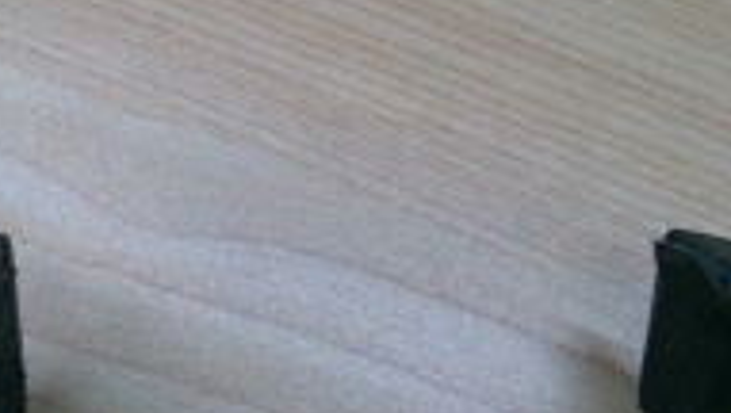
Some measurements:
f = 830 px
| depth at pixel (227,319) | 108 millimetres. |
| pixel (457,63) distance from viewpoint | 134 millimetres. |
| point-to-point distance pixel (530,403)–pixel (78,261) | 62 millimetres. |
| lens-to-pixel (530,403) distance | 107 millimetres. |
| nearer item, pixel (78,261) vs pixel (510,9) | Pixel (78,261). |
